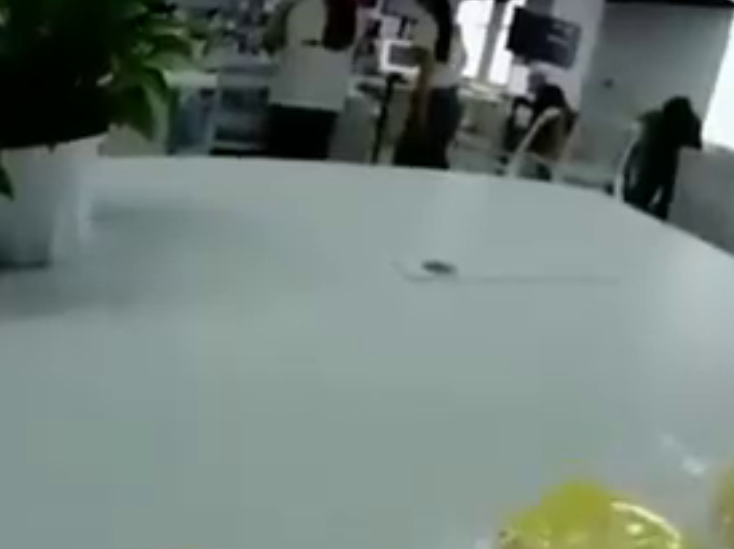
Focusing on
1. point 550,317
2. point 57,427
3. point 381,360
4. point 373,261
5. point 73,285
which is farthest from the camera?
point 373,261

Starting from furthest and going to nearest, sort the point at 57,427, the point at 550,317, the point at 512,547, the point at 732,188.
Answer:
the point at 732,188 > the point at 550,317 > the point at 57,427 > the point at 512,547

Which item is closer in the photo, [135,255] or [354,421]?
[354,421]

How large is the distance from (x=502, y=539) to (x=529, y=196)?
0.963m

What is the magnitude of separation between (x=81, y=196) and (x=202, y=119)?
2826 mm

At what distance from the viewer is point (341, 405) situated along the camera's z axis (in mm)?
387

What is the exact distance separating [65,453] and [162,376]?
0.344ft

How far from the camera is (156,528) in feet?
0.860

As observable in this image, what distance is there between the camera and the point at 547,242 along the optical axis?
2.709 ft

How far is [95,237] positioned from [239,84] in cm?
270.6

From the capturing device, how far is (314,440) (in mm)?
347

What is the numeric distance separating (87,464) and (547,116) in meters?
3.400

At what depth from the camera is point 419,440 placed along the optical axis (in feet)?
1.167

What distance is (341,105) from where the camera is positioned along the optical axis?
2801 millimetres

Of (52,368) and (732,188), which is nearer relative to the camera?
(52,368)

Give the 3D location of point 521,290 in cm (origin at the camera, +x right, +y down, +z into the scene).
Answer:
(17.4, 1.8, 62.5)

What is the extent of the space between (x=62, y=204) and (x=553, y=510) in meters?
0.530

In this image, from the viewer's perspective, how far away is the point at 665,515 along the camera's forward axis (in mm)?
292

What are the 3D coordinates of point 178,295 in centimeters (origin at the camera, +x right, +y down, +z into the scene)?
(-18.0, 1.8, 51.4)

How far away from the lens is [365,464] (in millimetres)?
329

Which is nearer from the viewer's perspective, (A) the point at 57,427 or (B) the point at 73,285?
(A) the point at 57,427

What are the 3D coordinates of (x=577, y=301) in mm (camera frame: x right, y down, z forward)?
(240, 30, 619)

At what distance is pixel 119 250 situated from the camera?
595 mm
